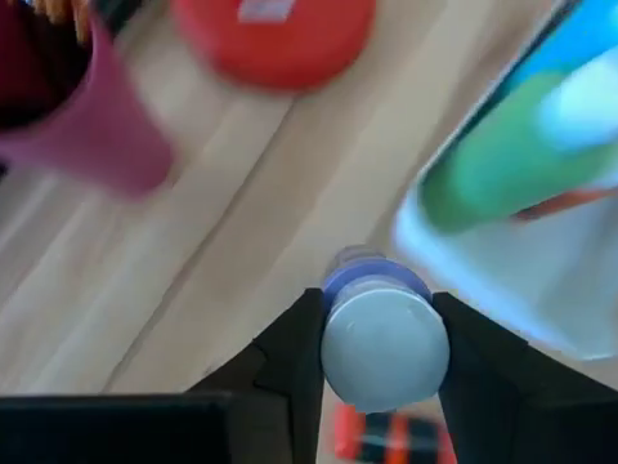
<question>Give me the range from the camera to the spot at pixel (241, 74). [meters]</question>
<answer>The spot at pixel (241, 74) sits about 0.290 m away.</answer>
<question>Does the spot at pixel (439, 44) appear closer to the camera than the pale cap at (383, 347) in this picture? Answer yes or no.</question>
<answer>no</answer>
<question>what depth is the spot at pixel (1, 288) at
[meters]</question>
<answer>Around 0.282 m.</answer>
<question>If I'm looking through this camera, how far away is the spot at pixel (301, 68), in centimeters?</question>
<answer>Roughly 28.7 cm.</answer>
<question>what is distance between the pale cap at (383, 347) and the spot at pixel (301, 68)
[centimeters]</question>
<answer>Estimated: 24.2 cm.</answer>
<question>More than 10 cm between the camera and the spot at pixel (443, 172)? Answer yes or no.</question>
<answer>yes</answer>
